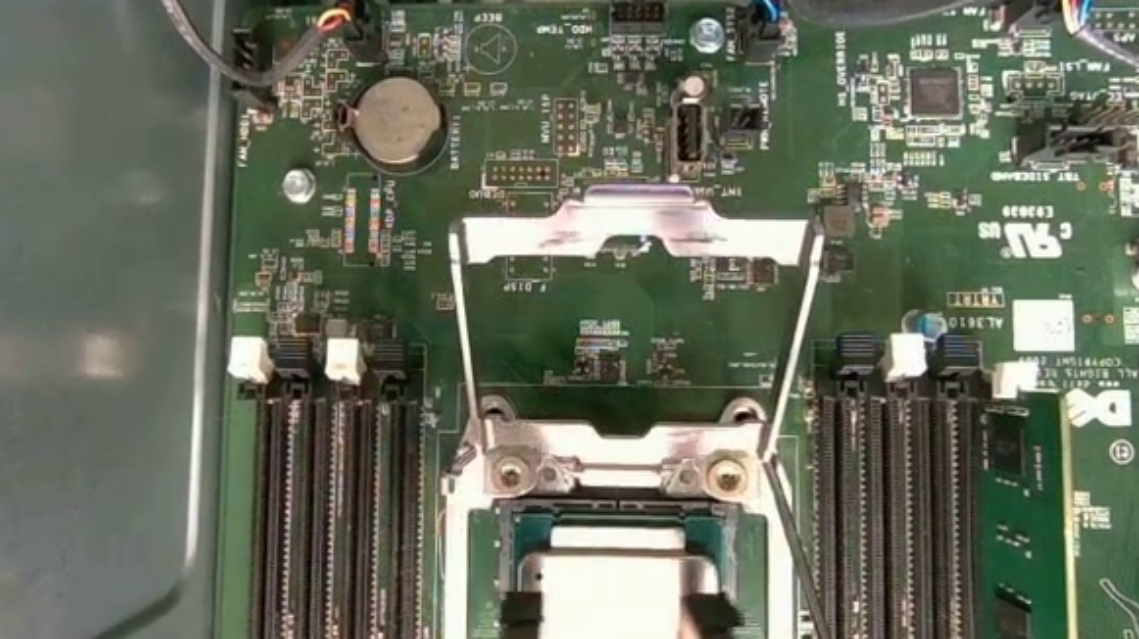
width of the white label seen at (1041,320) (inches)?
0.5 inches
